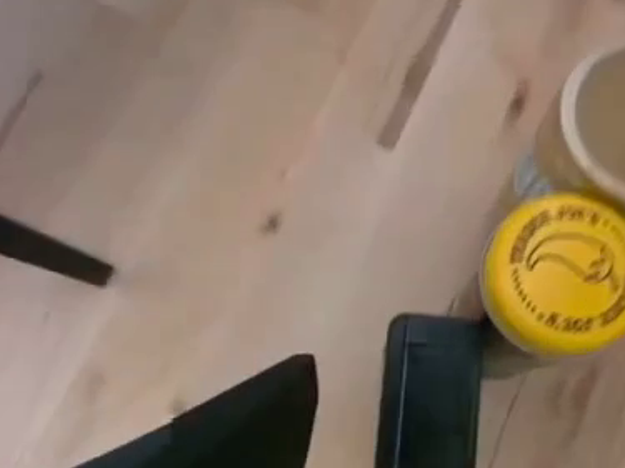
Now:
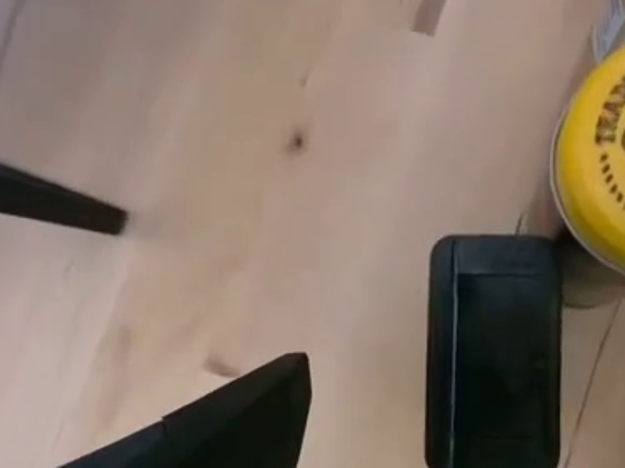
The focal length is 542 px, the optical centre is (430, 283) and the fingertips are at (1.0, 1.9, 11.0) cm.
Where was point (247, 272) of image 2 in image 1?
[217, 328]
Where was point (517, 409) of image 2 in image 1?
[445, 448]
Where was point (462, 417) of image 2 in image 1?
[404, 450]
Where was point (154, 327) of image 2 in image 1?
[125, 371]
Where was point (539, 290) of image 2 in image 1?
[465, 359]
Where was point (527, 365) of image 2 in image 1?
[454, 413]
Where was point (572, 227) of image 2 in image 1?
[491, 315]
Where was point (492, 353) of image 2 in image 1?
[429, 405]
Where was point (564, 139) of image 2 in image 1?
[490, 256]
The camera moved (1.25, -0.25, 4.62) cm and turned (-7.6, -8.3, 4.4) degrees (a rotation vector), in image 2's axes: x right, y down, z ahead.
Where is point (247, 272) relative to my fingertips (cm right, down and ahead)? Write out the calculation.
Match in image 1: (217, 328)
Lens distortion: small
Corrected for the turn = (217, 328) rotated by (7.6, 8.3, -4.4) degrees = (305, 268)
Disparity in x = 305 - 247 = 58 px
Pixels from centre = 305 - 430 = -125 px
Depth = (focal length · move right - pixels from centre · move ahead) / disparity = (542 · 1.25 - (-125) · 4.62) / 58 = (677.5 - (-577.5)) / 58 = 1255 / 58 = 21.6 cm
Right of the camera = (x - centre x) · depth / focal length = (247 - 430) · 21.6 / 542 = -7.3 cm
Down from the camera = (y - centre y) · depth / focal length = (272 - 283) · 21.6 / 542 = -0.4 cm
From the fingertips = (right, down, depth) - fingertips = (-7.3, -0.4, 21.6) - (1.0, 1.9, 11.0) = (-8.3, -2.3, 10.6) cm
Is that point where the fingertips would close? no
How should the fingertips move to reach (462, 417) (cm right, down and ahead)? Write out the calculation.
Match in image 1: (404, 450)
Lens distortion: small
Corrected for the turn = (404, 450) rotated by (7.6, 8.3, -4.4) degrees = (492, 373)
Disparity in y = 373 - 417 = -44 px
Pixels from centre = 373 - 283 = 90 px
Depth = (focal length · move down - pixels from centre · move ahead) / disparity = (542 · (-0.25) - 90 · 4.62) / (-44) = (-135.5 - 415.8) / (-44) = -551.3 / (-44) = 12.5 cm
Right of the camera = (x - centre x) · depth / focal length = (462 - 430) · 12.5 / 542 = 0.7 cm
Down from the camera = (y - centre y) · depth / focal length = (417 - 283) · 12.5 / 542 = 3.1 cm
From the fingertips = (right, down, depth) - fingertips = (0.7, 3.1, 12.5) - (1.0, 1.9, 11.0) = (-0.3, 1.2, 1.5) cm
Is that point where the fingertips would close? maybe
